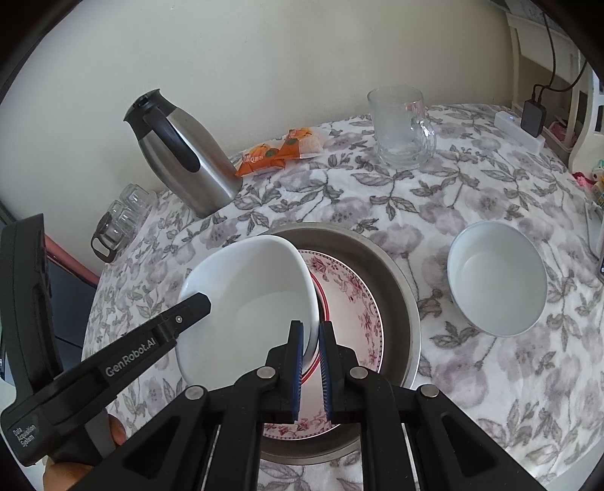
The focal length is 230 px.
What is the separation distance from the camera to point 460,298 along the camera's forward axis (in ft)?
0.630

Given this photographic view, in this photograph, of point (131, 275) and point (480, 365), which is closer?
point (480, 365)

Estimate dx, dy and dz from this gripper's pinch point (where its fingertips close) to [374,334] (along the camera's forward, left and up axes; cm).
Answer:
(4.9, -5.4, -1.9)

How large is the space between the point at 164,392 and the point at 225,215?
325 mm

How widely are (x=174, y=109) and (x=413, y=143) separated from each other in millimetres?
388

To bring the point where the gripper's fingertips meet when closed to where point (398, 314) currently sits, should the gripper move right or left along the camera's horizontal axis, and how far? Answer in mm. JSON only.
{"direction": "right", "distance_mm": 73}

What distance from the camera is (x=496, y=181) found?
24.1 cm

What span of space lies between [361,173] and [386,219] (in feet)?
0.298

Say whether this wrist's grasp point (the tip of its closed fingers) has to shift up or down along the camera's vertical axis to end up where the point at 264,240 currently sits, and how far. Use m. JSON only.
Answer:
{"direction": "up", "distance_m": 0.055}

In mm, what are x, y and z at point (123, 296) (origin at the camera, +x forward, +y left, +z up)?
(435, 447, -74)

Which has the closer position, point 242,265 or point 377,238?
point 242,265

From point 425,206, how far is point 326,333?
0.810 feet

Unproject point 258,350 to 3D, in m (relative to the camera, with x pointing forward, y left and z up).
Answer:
(0.174, 0.038, -0.067)

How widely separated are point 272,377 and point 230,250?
11.2cm

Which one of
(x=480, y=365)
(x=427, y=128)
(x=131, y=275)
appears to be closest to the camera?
(x=480, y=365)

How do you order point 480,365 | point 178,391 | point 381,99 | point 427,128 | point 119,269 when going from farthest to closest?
point 119,269 > point 178,391 > point 381,99 > point 427,128 > point 480,365

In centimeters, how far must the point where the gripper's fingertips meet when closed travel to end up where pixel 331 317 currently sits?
10.7

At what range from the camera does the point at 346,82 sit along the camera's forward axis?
1.286 ft

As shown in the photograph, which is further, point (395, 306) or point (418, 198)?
point (418, 198)

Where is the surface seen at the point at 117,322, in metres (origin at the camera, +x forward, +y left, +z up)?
(0.404, 0.450, -0.133)

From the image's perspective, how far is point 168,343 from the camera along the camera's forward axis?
10.2 cm

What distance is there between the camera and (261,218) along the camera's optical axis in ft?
1.193

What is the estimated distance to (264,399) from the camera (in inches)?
2.63

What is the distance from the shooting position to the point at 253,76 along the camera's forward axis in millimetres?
375

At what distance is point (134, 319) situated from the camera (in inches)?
14.95

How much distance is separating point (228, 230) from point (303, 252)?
0.665 ft

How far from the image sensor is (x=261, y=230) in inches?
14.02
